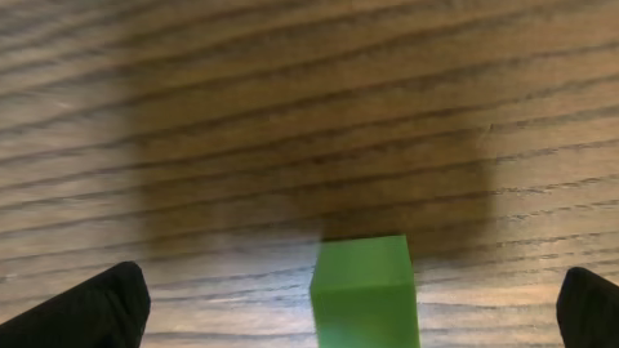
(1) Range to the green cube located at (368, 307) in centimeters? Answer in a sentence.
Solution: The image puts the green cube located at (368, 307) at a depth of 10.5 cm.
(2) What's the left-right and up-down distance between where the gripper is pointing and the green cube located at (368, 307) in centimeters? Answer in a sentence.
Solution: You point straight at the green cube located at (368, 307) after moving 0.4 cm right and 0.8 cm down.
